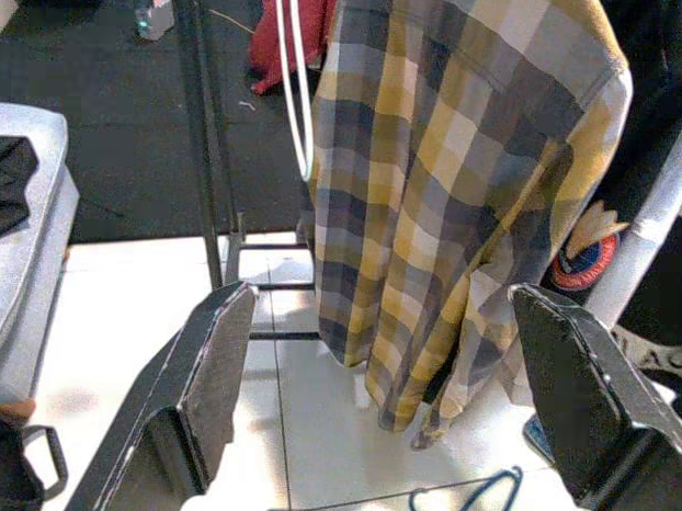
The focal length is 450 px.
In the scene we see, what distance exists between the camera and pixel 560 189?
12.46 inches

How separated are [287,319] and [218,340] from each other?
97.6 centimetres

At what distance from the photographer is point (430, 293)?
20.16 inches

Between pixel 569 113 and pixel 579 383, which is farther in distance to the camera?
pixel 569 113

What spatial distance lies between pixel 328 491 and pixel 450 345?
1.582 ft

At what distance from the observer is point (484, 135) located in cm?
37.4

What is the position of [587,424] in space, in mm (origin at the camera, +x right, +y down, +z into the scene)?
(43, 30, 78)

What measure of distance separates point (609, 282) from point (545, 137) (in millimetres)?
141

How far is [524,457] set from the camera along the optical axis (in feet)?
2.944

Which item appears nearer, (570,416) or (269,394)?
(570,416)

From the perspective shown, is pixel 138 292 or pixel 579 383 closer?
pixel 579 383

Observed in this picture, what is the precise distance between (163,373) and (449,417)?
0.527 m

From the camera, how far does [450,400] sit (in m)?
0.517

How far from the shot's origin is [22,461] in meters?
0.803

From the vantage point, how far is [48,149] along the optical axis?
2.800ft

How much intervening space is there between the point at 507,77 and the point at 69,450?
37.62 inches

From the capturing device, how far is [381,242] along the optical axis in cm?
63.9

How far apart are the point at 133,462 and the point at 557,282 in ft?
1.322

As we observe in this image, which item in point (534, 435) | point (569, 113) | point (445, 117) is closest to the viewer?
point (569, 113)

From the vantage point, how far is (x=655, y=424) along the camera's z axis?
0.067 metres

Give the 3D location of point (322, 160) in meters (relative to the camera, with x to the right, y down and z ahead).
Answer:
(-0.027, -0.137, 0.648)

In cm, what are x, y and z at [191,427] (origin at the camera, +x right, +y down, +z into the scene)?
(-2.5, 2.8, 7.3)

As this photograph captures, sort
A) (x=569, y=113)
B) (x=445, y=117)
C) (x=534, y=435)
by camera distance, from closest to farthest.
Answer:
(x=569, y=113) → (x=445, y=117) → (x=534, y=435)
